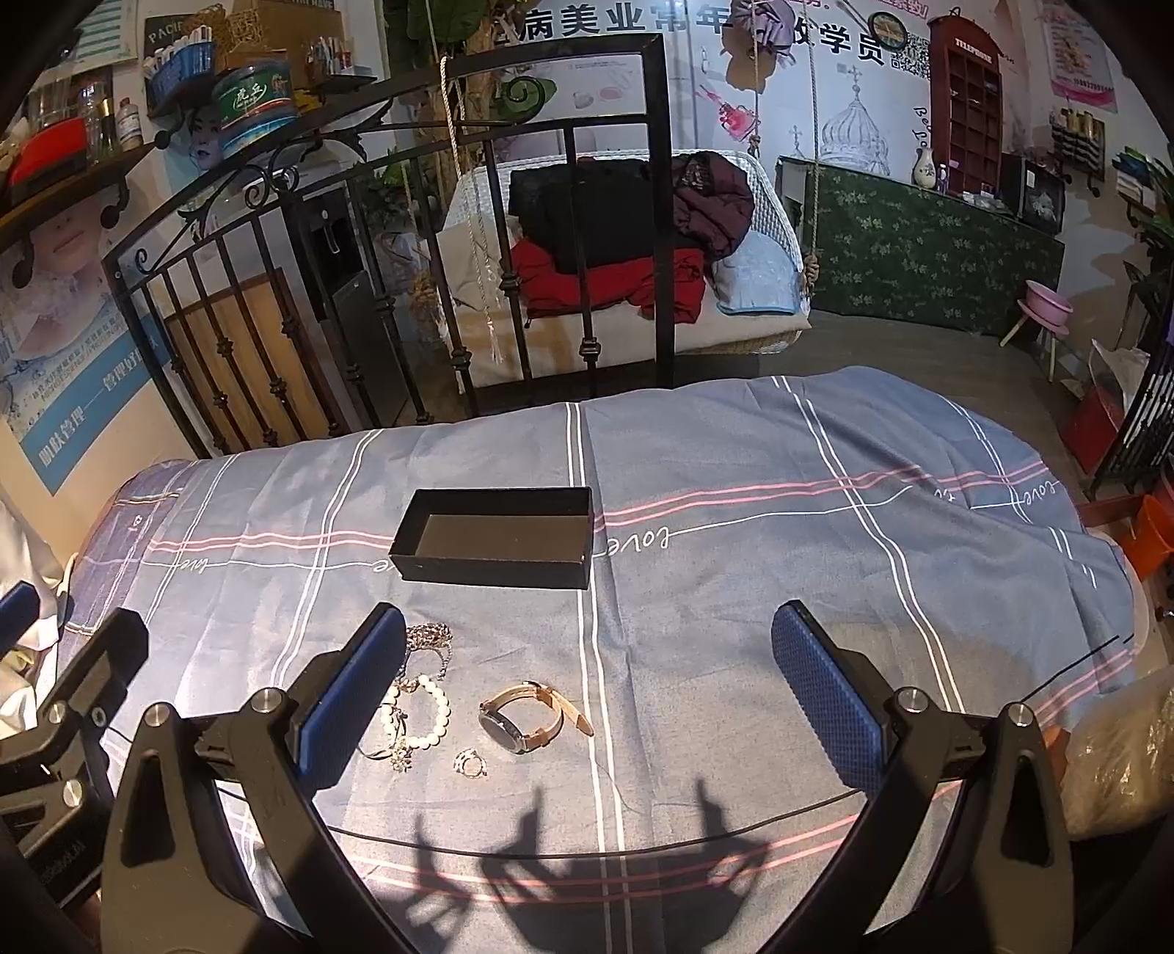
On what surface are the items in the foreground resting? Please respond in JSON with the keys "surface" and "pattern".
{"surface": "bed or table covered with a blue-grey cloth", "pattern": "white and pink stripes with cursive lettering"}
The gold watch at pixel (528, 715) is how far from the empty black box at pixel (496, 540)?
19.8 cm
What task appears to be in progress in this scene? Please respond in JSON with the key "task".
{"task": "placing small accessories into an open container with grippers"}
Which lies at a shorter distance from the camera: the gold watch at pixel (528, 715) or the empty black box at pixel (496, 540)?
the gold watch
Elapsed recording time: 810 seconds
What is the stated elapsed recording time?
810 seconds
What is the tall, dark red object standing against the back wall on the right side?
A decorative telephone-booth-style cabinet
